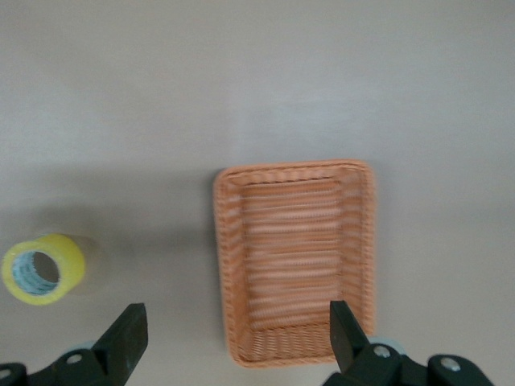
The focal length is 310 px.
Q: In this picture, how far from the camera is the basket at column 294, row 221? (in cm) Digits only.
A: 54.3
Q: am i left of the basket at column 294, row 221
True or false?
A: true
